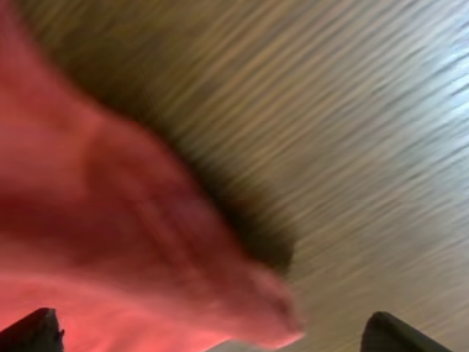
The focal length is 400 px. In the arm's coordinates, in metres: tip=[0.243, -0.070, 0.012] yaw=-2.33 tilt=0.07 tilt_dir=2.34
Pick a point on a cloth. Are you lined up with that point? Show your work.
Cloth: at (10, 205)
Where the gripper would land: (211, 280)
Error right in the picture ≈ -0.053 m
Error up in the picture ≈ 0.020 m
Picture right, in the arm's axes = (cos(yaw), sin(yaw)) = (cos(-2.33), sin(-2.33)) = (-0.688, -0.725)
Picture up, in the arm's axes = (-sin(yaw), cos(yaw)) = (0.725, -0.688)
Move = error right · picture right + error up · picture up = -0.053 · (-0.688, -0.725) + 0.020 · (0.725, -0.688) = (0.051, 0.025) m
Goal = tip + move = (0.243, -0.070) + (0.051, 0.025) = (0.294, -0.045) m
Distance to move = √(0.051² + 0.025²) = 0.057 m
Lined up (within 0.02 m)? 0.057 ≥ 0.02, so no
